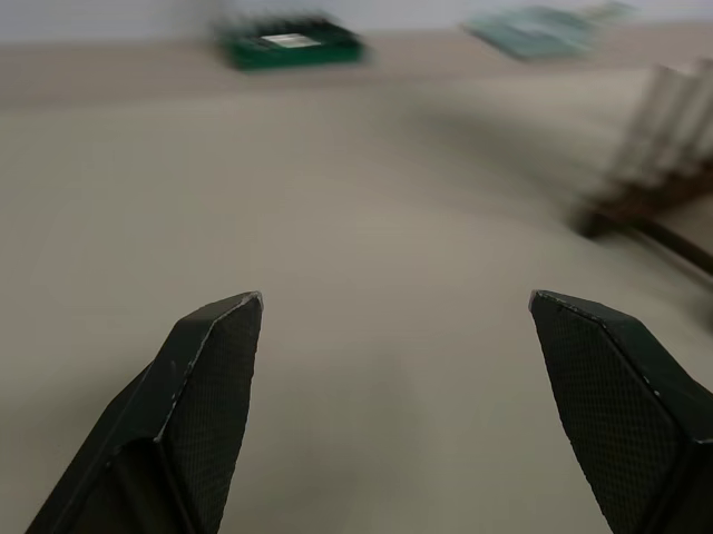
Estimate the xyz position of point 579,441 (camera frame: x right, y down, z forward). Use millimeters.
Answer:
(42, 33, 82)

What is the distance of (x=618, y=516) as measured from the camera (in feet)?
0.229

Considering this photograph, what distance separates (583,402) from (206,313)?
0.071m

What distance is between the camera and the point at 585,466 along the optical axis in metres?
0.080

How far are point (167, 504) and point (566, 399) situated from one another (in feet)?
0.242

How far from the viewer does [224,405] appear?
0.076 m

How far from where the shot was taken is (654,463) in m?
0.062

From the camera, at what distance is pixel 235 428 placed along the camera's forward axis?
0.082 metres

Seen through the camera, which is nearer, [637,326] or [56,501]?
[56,501]

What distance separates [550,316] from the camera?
94mm

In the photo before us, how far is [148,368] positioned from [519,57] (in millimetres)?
625

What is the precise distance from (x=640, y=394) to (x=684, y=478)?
12 mm

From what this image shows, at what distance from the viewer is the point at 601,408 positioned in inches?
2.92

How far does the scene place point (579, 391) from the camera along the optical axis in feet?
0.268

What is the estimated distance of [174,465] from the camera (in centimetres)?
5.9

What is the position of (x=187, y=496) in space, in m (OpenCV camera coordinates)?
(-0.024, 0.033, 0.062)

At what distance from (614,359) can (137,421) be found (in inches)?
2.84

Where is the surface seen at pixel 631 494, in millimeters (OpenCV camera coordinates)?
(42, 35, 67)

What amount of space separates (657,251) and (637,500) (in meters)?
0.242
